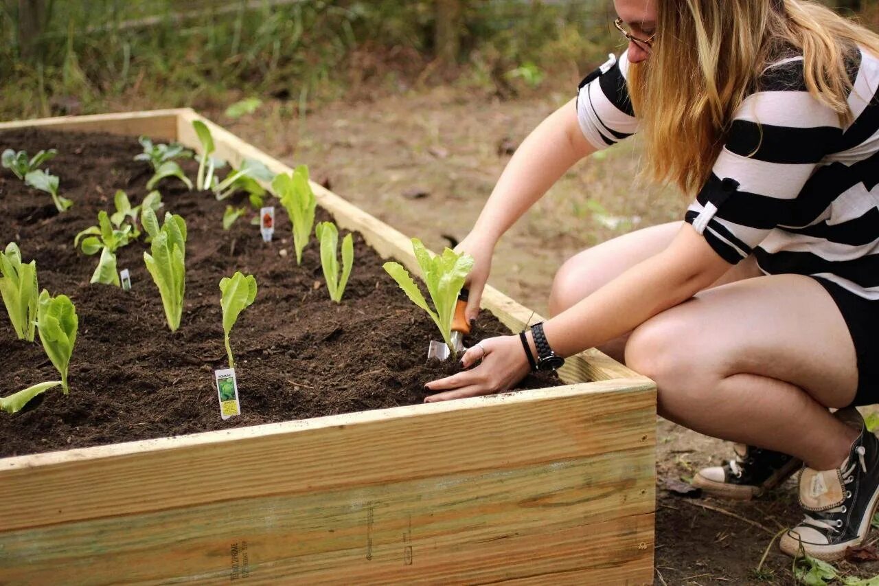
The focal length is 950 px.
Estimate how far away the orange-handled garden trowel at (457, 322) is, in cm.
204.7
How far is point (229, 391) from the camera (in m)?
1.73
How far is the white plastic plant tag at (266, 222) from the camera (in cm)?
286.9
